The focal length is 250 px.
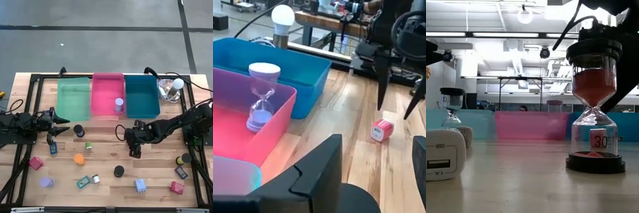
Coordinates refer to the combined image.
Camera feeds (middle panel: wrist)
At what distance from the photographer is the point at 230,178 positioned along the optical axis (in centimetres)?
24.8

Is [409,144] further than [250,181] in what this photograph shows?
Yes

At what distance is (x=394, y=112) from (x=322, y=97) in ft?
0.539

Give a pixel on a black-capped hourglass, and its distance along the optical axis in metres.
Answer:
[354,211], 0.162 metres

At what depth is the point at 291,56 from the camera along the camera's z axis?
62.6 cm

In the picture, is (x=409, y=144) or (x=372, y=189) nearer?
(x=372, y=189)

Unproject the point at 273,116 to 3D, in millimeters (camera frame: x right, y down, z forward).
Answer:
(-58, 13, 328)

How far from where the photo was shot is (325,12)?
6.571 ft

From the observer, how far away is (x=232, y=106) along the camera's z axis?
45.7 centimetres

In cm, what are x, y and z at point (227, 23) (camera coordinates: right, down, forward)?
(-132.1, -119.9, 378.5)

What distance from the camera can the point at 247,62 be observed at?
2.143 ft

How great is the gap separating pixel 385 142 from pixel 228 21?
4.097 m

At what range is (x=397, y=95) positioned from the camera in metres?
0.640

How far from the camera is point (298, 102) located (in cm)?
44.5

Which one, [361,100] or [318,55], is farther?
[318,55]

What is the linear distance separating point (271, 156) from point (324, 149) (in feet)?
0.891

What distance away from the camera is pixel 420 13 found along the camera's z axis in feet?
1.116

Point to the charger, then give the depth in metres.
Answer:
[381, 129], 0.400 metres
